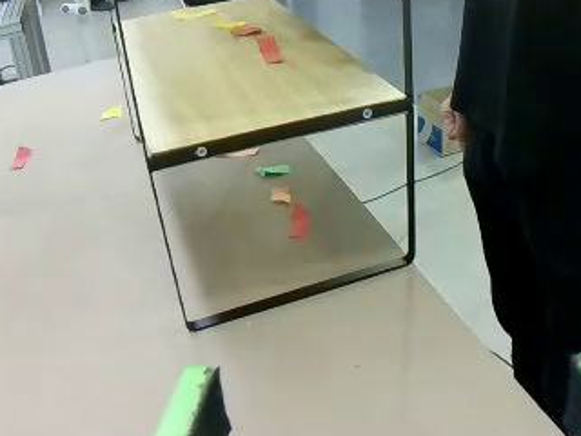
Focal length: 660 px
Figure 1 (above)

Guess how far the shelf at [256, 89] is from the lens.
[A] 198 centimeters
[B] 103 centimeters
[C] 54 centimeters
[C]
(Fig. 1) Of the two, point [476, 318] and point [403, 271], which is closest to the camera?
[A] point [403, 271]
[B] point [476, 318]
[A]
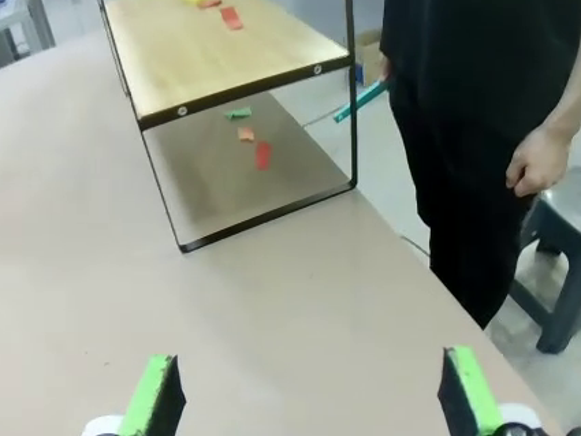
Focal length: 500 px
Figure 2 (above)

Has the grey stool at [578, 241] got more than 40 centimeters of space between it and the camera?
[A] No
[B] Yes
[B]
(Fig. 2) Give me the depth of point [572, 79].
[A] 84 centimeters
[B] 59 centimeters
[B]
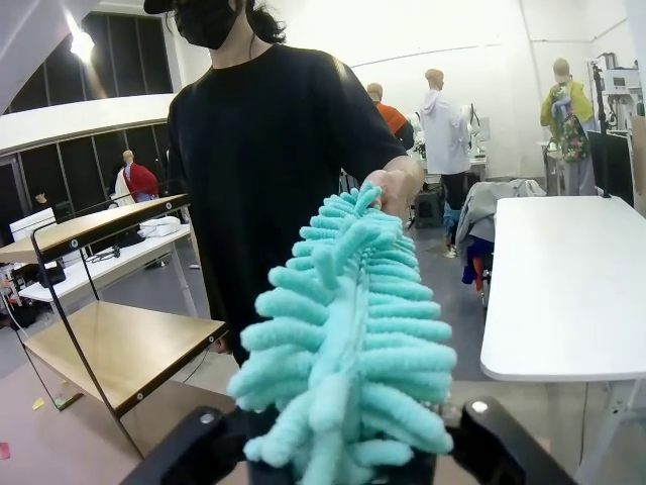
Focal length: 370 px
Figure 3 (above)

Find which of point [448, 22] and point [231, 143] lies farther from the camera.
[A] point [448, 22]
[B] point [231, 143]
[A]
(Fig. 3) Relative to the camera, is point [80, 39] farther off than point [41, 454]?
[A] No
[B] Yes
[B]
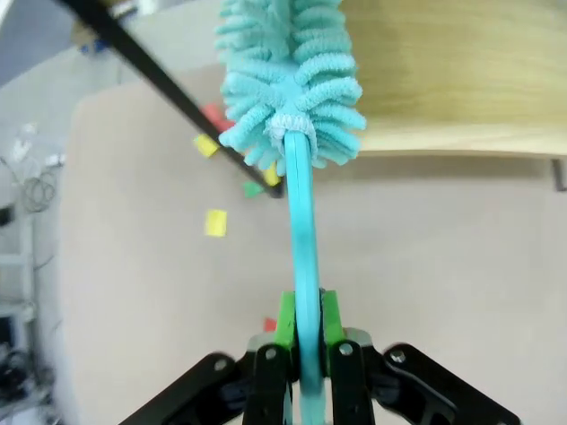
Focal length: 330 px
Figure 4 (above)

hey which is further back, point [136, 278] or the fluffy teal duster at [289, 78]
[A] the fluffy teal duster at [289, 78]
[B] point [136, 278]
[B]
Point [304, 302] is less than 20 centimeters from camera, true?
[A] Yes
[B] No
[A]
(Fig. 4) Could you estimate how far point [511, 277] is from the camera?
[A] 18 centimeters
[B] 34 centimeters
[B]
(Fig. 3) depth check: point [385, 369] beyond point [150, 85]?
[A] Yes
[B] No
[B]
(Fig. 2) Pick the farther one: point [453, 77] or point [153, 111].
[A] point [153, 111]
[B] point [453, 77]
[B]
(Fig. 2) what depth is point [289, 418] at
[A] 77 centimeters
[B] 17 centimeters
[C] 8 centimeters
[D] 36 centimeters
[D]
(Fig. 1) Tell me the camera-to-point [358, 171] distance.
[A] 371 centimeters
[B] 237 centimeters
[B]
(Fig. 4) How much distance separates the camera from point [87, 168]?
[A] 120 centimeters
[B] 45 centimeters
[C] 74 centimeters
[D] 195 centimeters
[B]
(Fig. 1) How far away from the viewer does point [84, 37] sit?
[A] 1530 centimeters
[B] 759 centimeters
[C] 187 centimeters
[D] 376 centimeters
[D]
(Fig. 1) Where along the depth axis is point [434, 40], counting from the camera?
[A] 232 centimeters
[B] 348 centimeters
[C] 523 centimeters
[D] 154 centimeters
[B]
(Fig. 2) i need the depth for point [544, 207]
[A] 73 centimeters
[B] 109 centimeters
[B]
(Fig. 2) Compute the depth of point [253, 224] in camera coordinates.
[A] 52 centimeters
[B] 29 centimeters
[A]
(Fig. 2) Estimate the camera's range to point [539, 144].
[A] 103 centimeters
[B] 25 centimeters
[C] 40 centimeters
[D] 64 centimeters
[D]
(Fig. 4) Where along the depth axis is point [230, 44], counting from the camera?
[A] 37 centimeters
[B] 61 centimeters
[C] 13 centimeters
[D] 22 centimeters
[C]
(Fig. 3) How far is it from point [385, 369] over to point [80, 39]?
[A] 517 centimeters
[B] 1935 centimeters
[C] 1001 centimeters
[A]
